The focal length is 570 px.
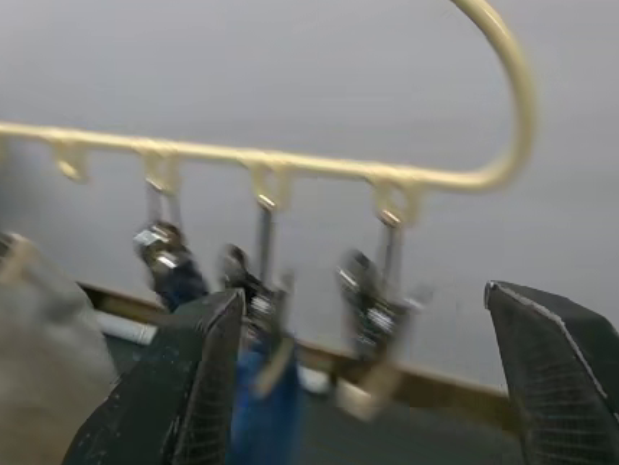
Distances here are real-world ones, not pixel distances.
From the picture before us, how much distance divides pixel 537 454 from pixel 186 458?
53 mm

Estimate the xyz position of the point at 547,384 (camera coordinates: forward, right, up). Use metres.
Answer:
(0.082, 0.035, -0.022)

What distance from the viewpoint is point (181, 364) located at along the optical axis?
2.94 inches

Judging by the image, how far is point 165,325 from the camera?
8.8cm

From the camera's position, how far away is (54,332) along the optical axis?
11.05 inches

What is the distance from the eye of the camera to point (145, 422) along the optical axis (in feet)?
0.219

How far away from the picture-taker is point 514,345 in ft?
0.315

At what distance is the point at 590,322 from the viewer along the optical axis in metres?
0.079

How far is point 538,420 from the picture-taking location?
0.085 m

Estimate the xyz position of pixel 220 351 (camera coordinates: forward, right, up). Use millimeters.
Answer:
(85, -14, -18)

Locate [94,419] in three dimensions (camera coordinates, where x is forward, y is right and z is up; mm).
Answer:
(70, -27, -23)

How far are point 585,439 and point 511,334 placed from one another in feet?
0.094

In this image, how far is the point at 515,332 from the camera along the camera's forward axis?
0.312 feet

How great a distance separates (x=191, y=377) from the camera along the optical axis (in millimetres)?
72
